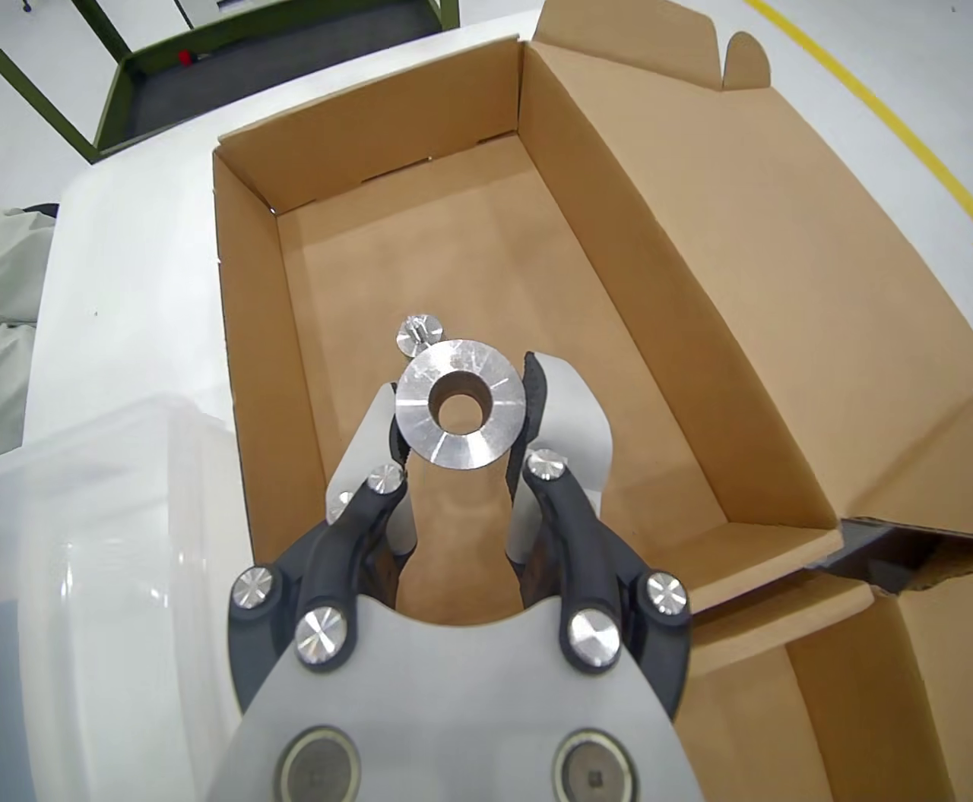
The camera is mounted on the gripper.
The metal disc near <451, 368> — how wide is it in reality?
38 mm

